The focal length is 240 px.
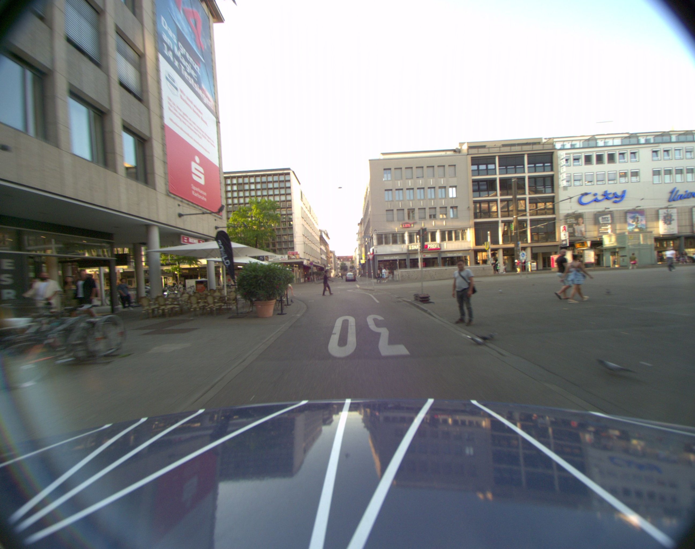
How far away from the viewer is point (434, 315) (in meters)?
7.88

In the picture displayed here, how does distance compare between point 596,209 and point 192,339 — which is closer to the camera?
point 192,339

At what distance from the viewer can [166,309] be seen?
29.9ft

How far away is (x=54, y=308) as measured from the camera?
8.05m

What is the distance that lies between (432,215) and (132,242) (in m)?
35.7

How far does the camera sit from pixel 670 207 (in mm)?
37480

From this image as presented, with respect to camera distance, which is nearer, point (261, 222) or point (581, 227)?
point (261, 222)

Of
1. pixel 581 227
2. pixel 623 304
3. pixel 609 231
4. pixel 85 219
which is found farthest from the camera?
pixel 581 227

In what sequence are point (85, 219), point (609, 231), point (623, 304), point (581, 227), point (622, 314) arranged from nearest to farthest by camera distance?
point (622, 314)
point (623, 304)
point (85, 219)
point (609, 231)
point (581, 227)

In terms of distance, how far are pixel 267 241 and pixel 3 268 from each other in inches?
1203

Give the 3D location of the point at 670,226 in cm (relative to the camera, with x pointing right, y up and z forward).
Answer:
(4905, 766, 3726)

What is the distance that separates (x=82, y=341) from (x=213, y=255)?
907 centimetres

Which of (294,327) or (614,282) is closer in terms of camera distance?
(294,327)

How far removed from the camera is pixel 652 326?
17.5 feet

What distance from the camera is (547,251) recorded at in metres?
37.6

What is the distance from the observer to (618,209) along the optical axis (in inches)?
1478

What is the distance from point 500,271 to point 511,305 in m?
29.8

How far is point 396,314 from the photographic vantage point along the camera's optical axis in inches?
348

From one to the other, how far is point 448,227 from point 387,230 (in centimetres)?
932

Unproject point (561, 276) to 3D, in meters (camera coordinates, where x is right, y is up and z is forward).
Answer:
(7.15, 0.02, 8.21)

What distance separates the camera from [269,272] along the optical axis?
8128mm

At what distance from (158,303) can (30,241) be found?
6.57 m

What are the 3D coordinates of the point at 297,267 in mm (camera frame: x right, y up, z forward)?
(-8442, 1631, 40395)
